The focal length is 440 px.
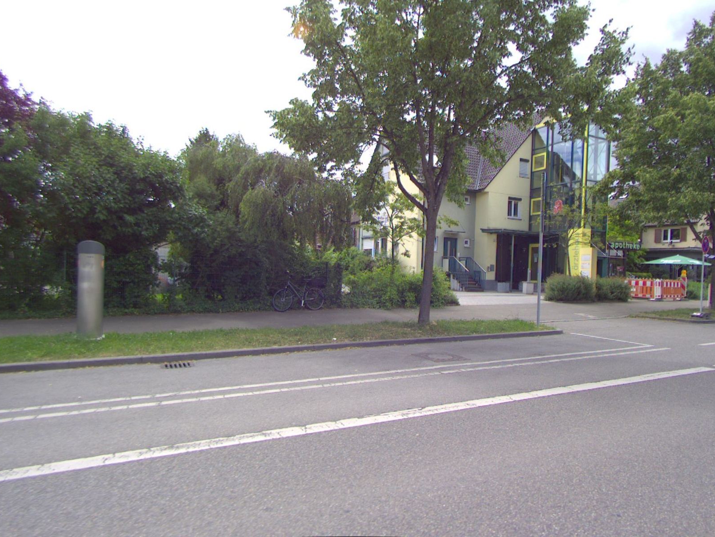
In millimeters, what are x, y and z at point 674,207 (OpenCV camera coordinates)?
(12381, -2297, 17268)

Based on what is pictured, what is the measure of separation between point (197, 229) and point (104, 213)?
87.0 inches

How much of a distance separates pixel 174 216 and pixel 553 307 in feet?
46.0

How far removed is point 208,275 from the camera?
1441cm

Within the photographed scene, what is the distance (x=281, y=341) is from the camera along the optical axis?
8.58 m

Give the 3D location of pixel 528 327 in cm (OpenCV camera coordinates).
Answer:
(445, 147, 1143)

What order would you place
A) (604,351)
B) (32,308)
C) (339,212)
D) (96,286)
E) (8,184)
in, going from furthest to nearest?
(339,212)
(32,308)
(8,184)
(604,351)
(96,286)

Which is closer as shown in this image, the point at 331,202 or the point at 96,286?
the point at 96,286

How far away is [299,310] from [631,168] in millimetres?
14383

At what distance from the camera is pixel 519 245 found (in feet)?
95.8

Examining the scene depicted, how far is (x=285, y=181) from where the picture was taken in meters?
13.0

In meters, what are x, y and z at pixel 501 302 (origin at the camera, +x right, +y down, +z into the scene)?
(5.72, 1.30, 17.48)

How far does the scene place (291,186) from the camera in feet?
41.3

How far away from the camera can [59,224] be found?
10.8 meters

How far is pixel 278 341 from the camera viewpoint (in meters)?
8.56

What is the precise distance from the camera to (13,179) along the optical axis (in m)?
9.95

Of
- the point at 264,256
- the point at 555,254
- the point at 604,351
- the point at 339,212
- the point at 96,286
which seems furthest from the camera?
the point at 555,254

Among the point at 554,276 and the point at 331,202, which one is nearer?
the point at 331,202

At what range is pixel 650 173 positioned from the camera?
16.5 meters

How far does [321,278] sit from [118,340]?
820 cm

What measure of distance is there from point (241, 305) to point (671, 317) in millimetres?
15143

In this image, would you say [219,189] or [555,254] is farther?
[555,254]

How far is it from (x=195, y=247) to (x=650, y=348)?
1213cm
